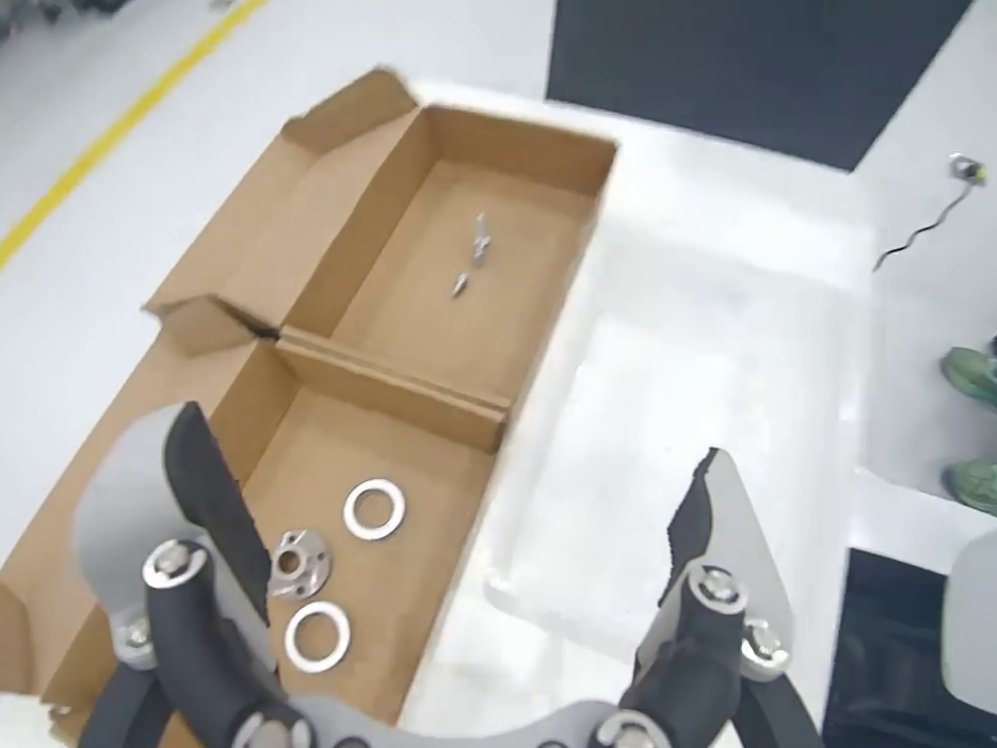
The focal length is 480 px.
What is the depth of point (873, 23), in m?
0.770
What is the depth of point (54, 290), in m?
1.454
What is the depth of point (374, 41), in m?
1.884
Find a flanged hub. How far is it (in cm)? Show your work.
Position in the image: (296, 564)
Edge pixels: (296, 600), (306, 530)
Size in pixels = √((306 - 296)² + (600 - 530)²) = 71 px
Actual size ≈ 5.6 cm
Distance from the camera = focal length · actual size / size in pixels = 480 · 5.6 / 71 = 37.9 cm
